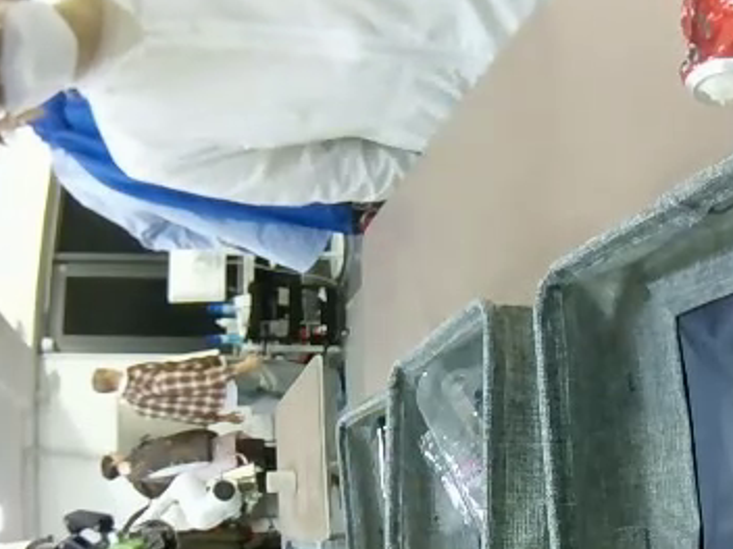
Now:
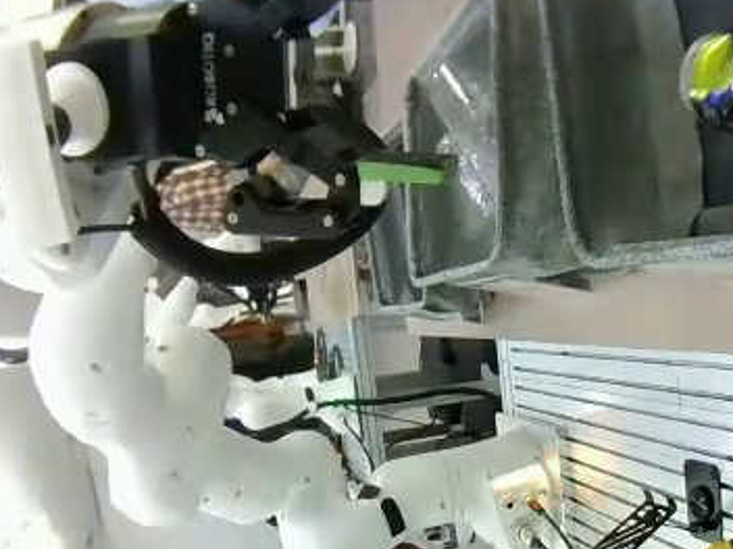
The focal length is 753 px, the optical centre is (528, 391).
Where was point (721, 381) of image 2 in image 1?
out of view
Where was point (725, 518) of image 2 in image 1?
out of view
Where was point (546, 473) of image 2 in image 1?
out of view
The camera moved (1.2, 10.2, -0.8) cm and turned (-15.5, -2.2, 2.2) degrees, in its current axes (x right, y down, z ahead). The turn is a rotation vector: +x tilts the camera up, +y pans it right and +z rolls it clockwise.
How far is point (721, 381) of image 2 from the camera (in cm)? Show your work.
Same point in image 1: out of view, so can't triangulate
Depth ≈ 71.3 cm
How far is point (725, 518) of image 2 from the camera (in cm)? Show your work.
Same point in image 1: out of view, so can't triangulate
Depth ≈ 73.7 cm
